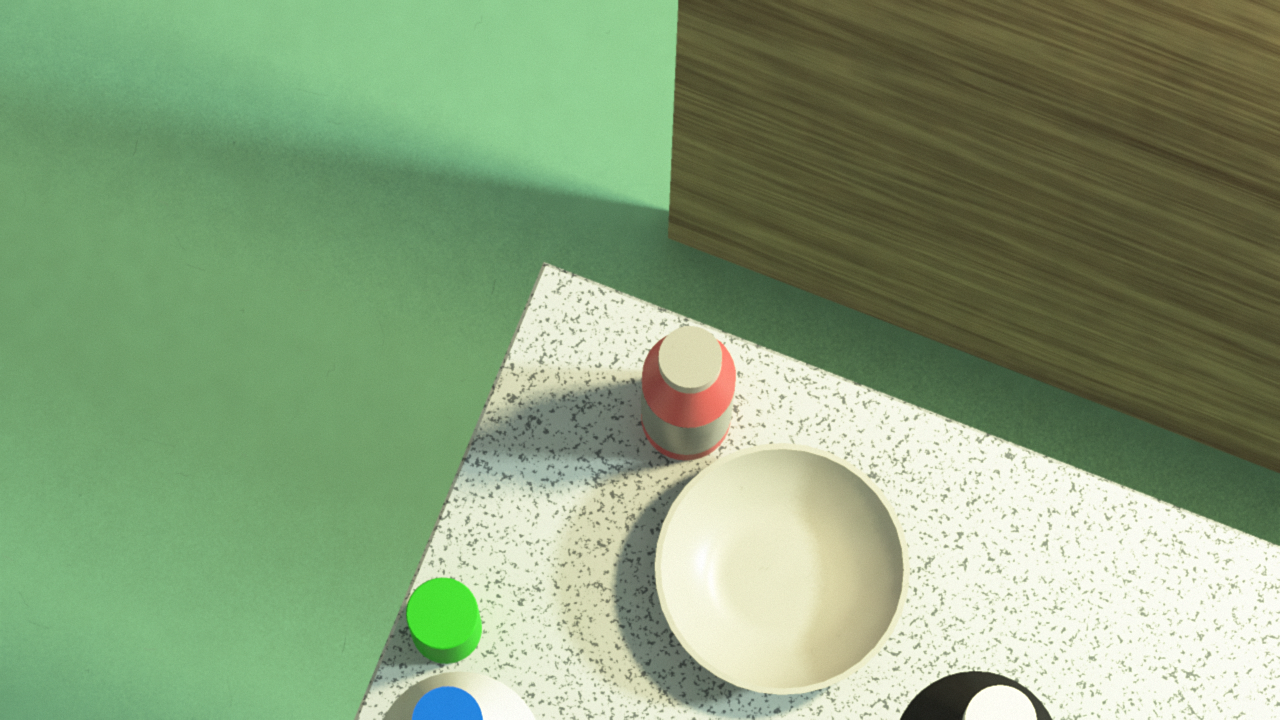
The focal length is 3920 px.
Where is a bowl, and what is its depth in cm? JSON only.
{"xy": [782, 568], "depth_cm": 196.4}
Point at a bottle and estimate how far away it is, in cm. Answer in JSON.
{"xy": [687, 393], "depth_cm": 186.7}
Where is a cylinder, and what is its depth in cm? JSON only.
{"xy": [444, 620], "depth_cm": 191.2}
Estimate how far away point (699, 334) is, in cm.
185.5
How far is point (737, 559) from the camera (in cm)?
196.5
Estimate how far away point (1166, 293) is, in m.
2.44
